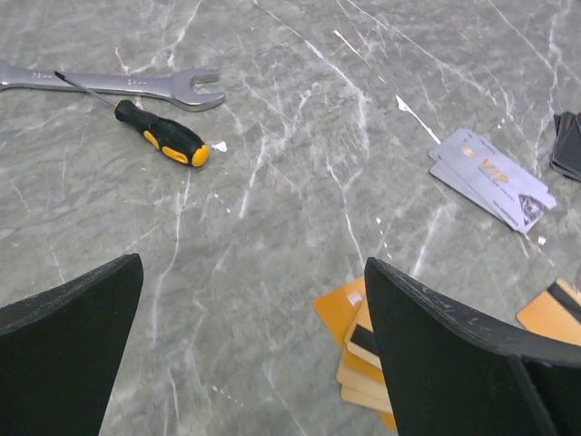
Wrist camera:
3D dist the surface at (456, 368) to the surface at (401, 44): 0.42 metres
camera-to-surface at (146, 42) distance: 0.37 metres
lens-to-surface at (56, 71) distance: 0.32 metres
the surface at (56, 71) distance from the surface at (146, 42): 0.09 metres
the surface at (548, 105) observed depth: 0.40 metres
farther of the surface at (297, 393) and the surface at (401, 44): The surface at (401, 44)
farthest of the surface at (456, 368) and the surface at (123, 39): The surface at (123, 39)
distance the surface at (548, 105) to the surface at (297, 393): 0.38 metres
